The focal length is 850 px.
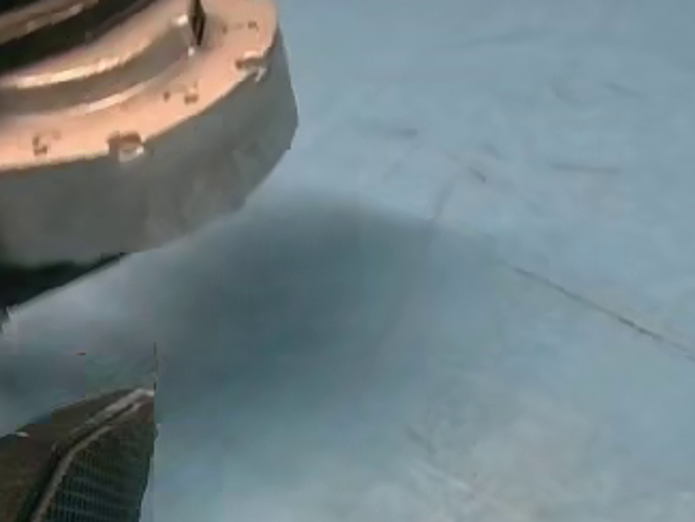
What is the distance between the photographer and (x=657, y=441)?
173 mm

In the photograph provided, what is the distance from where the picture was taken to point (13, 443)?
0.079 m

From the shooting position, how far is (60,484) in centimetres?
7.4

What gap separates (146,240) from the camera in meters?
0.173

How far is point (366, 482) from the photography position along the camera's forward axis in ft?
0.614

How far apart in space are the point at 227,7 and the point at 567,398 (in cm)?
11.6

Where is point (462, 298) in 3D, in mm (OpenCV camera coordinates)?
(30, 10, 222)

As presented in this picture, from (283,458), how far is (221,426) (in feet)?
0.074

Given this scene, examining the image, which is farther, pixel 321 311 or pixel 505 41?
pixel 505 41

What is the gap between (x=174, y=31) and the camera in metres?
0.176

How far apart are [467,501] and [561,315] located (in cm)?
5.5

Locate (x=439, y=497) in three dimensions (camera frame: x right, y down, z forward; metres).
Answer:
(0.020, 0.051, 0.179)

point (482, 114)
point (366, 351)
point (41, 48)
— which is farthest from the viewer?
point (482, 114)

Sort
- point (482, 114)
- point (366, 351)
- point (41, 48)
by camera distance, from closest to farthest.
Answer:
point (41, 48)
point (366, 351)
point (482, 114)

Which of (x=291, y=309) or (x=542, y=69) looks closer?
(x=291, y=309)

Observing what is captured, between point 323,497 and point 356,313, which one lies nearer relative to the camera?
point 323,497

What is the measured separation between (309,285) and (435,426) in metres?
0.068

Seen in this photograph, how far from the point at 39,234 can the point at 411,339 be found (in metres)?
0.095

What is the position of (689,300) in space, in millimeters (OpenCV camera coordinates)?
(80, 9, 198)

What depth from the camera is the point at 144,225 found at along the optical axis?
170mm

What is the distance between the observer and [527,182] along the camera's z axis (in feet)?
0.816

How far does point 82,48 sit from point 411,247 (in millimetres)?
108

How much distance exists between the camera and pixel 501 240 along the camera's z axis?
23.4 cm
